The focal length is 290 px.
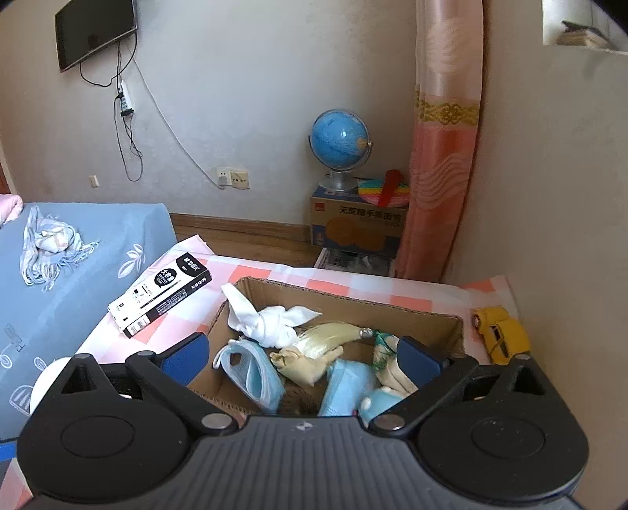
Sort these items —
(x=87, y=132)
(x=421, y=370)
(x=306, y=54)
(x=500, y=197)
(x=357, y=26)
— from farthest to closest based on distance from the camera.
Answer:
(x=87, y=132), (x=306, y=54), (x=357, y=26), (x=500, y=197), (x=421, y=370)

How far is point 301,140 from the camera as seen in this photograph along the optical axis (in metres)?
1.096

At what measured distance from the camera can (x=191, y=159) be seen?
1279 mm

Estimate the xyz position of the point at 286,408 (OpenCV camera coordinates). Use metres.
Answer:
(-0.015, 0.121, 0.233)

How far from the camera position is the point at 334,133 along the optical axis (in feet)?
2.797

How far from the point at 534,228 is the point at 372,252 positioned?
73.6 centimetres

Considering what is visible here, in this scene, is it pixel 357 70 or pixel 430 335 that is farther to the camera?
pixel 357 70

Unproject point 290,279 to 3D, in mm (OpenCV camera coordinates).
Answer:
(-18, 15, 400)

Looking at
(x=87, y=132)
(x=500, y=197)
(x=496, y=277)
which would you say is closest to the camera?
(x=496, y=277)

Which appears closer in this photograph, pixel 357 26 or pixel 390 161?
pixel 357 26

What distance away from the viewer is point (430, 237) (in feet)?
2.435

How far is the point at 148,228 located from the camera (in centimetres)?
77.0

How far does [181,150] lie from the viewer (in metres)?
1.254

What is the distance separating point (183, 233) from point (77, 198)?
115.7cm

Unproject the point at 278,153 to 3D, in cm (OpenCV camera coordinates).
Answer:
(-10.6, -47.9, 115.8)

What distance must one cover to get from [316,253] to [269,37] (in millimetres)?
953

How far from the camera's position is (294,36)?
0.819 m

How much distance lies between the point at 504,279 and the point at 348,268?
69.6cm

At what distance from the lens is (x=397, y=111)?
3.005 feet

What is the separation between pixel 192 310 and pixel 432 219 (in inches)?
24.29

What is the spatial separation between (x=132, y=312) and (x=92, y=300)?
1.397ft

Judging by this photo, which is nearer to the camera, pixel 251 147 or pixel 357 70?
pixel 357 70

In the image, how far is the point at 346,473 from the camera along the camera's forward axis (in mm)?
43
